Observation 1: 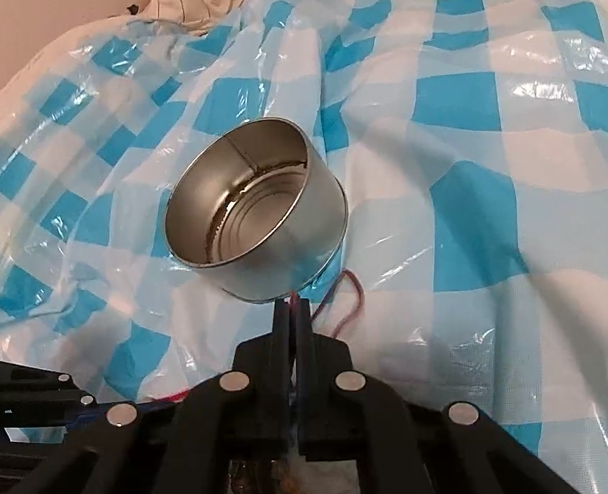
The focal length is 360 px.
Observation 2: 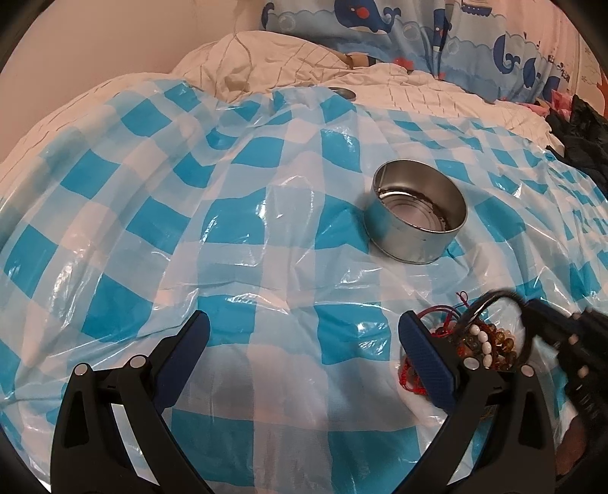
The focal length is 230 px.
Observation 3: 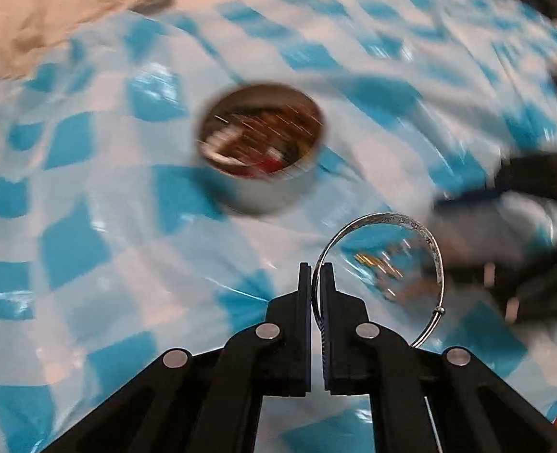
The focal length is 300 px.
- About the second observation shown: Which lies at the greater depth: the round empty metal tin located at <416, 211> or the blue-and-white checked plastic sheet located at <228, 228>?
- the round empty metal tin
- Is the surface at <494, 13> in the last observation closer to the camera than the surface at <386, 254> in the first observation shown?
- no
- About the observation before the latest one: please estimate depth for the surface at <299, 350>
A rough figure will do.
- approximately 155 millimetres
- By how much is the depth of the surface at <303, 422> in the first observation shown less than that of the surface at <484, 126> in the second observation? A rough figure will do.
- 317 millimetres
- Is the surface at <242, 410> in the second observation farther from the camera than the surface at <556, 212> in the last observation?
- no
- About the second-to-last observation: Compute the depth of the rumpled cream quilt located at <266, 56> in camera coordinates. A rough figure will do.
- approximately 612 millimetres
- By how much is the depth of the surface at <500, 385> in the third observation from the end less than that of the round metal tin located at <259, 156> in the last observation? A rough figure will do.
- 102 millimetres
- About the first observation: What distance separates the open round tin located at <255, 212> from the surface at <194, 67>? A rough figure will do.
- approximately 340 millimetres
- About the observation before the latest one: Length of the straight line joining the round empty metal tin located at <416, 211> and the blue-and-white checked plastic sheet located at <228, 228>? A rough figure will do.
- approximately 195 millimetres
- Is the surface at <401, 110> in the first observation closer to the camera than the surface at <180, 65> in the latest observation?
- yes
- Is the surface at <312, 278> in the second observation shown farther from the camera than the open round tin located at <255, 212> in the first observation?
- no
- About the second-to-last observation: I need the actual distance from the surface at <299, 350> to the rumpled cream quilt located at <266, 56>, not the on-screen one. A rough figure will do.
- approximately 880 millimetres
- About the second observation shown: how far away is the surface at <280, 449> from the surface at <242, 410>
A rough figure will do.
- approximately 36 millimetres
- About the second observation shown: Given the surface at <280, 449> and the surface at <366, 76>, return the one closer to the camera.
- the surface at <280, 449>
